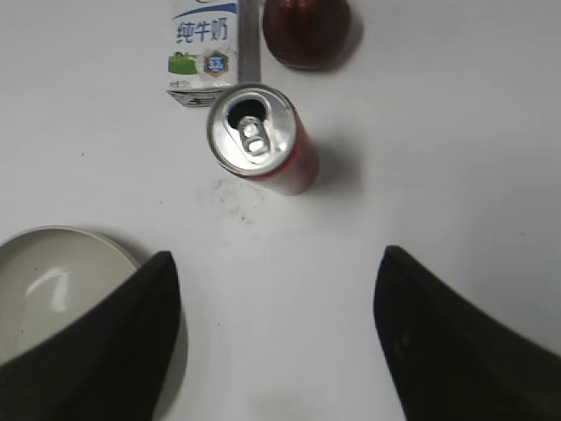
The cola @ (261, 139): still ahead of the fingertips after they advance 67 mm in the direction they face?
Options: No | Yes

Yes

